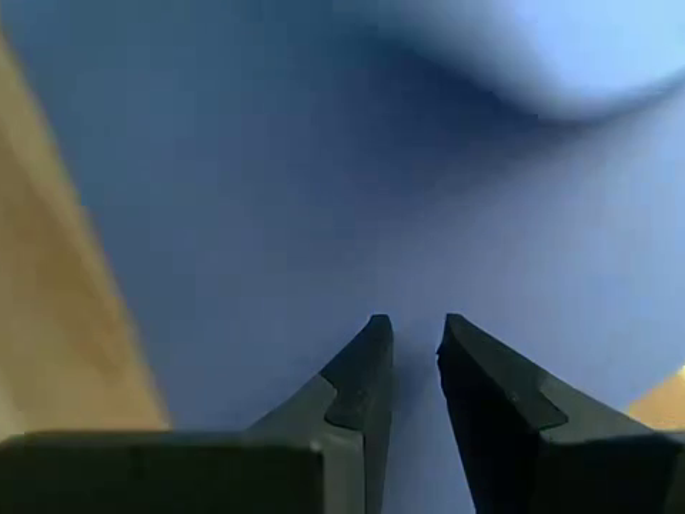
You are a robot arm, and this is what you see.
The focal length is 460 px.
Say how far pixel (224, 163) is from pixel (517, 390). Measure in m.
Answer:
0.101
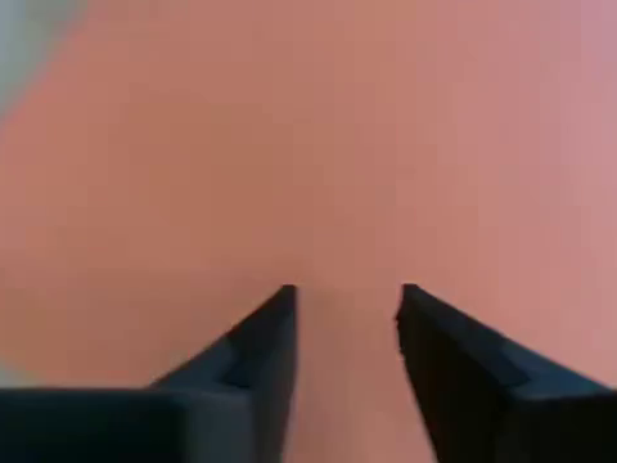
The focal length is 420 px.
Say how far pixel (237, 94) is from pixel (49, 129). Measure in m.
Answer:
0.065
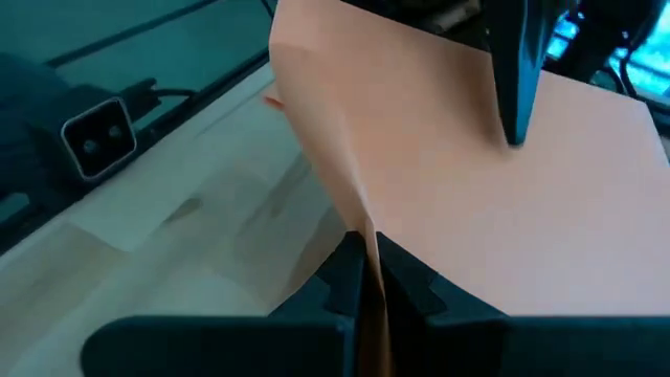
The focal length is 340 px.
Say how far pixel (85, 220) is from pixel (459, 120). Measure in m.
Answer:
0.219
